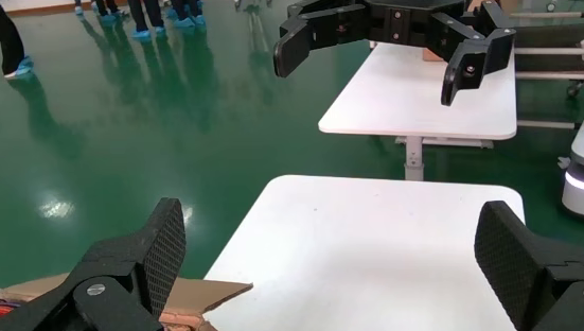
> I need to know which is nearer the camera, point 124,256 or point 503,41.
point 124,256
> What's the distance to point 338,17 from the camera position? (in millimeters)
309
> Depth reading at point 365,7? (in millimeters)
316
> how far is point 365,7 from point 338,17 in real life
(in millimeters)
22
